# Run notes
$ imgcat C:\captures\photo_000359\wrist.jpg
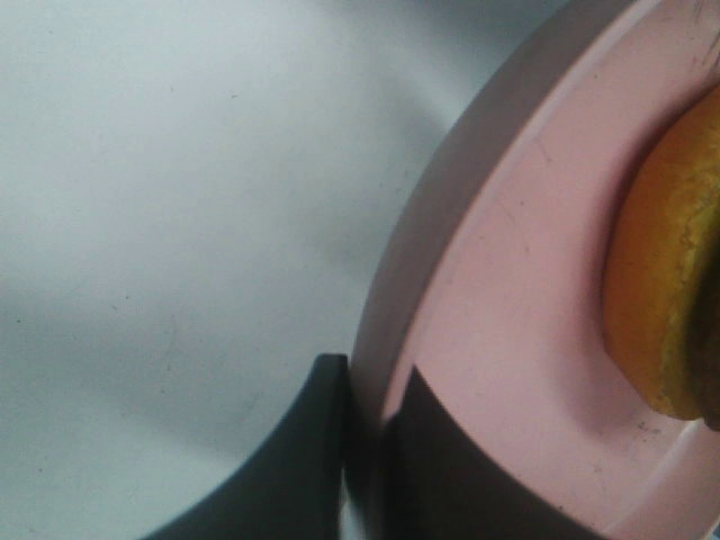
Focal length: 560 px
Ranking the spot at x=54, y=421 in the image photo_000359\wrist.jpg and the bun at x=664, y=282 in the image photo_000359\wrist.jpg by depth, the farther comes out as the spot at x=54, y=421 in the image photo_000359\wrist.jpg.
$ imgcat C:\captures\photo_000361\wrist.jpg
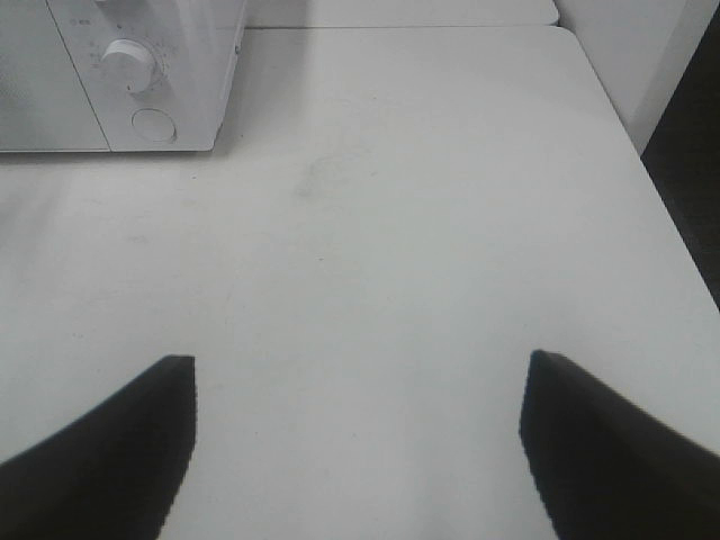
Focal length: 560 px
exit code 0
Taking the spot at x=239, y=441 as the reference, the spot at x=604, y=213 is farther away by 0.132 m.
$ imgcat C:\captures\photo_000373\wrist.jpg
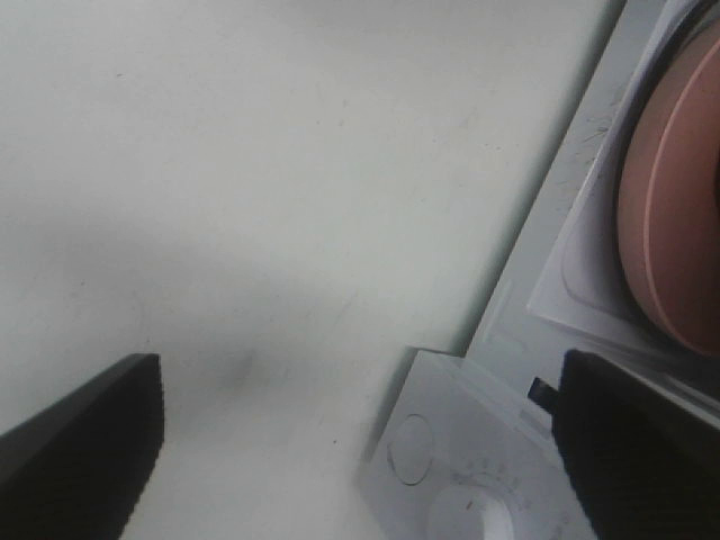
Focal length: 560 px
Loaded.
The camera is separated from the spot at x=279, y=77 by 0.268 m.
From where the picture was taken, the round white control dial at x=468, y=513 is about 0.248 m away.
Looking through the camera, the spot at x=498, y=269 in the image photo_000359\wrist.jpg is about 0.114 m away.
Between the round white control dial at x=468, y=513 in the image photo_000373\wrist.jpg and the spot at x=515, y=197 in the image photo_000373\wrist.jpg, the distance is 0.183 m.
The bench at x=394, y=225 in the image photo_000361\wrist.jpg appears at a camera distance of 0.481 m.
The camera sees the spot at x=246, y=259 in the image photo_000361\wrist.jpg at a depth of 0.456 m.
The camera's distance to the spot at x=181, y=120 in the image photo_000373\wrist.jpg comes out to 0.255 m.
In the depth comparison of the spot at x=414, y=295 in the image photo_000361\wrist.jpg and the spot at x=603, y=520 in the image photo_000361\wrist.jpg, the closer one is the spot at x=603, y=520 in the image photo_000361\wrist.jpg.
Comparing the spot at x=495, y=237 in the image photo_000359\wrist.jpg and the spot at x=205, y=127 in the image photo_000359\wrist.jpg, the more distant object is the spot at x=205, y=127 in the image photo_000359\wrist.jpg.
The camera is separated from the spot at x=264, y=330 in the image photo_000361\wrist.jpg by 0.413 m.
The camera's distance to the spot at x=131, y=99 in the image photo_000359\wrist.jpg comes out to 0.212 m.
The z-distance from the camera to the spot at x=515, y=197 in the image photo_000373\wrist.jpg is 0.346 m.
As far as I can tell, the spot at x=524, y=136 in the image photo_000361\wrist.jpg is 0.561 m from the camera.
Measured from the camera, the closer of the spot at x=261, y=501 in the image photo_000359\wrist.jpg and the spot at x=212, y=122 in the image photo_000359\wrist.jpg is the spot at x=261, y=501 in the image photo_000359\wrist.jpg.
